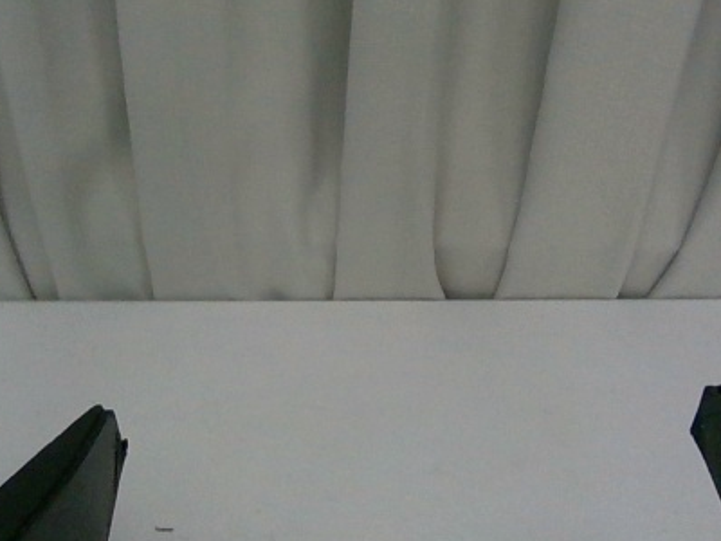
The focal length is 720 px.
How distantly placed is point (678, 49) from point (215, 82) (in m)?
0.278

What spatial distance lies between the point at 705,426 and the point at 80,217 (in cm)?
49.1

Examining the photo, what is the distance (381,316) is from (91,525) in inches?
18.70

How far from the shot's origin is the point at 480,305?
57.4cm

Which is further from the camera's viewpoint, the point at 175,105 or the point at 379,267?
the point at 379,267

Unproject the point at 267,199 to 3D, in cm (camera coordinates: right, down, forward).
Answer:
(-6.6, -5.0, 50.2)

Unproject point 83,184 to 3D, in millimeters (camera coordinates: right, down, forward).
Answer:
(-198, -61, 500)

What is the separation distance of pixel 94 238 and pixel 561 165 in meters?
0.342

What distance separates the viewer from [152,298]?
22.56 inches

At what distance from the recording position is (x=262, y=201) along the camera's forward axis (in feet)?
1.650

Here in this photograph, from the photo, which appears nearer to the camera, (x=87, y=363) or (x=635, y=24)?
(x=635, y=24)

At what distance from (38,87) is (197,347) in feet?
0.690

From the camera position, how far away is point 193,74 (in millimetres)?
432

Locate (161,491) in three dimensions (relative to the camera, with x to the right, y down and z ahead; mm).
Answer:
(-116, 129, 415)

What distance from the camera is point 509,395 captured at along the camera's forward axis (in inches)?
19.23

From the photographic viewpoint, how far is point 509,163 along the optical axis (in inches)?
19.54

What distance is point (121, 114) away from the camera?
0.469 metres

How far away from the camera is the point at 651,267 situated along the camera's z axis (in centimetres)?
56.6

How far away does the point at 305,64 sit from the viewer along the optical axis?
441 millimetres

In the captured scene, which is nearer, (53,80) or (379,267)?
(53,80)

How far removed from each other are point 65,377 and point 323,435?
0.190 m
